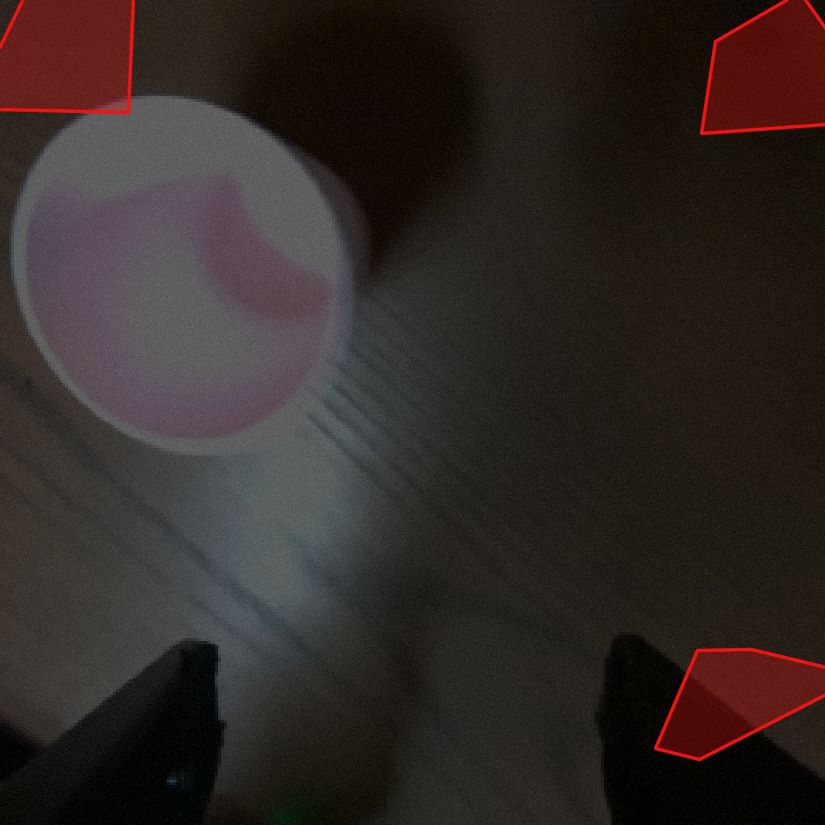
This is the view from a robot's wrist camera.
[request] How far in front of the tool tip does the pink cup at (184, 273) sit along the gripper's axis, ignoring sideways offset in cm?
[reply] Estimated 16.4cm.
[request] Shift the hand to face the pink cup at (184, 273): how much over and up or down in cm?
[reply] It needs 6.7cm to the left and 0.7cm up.
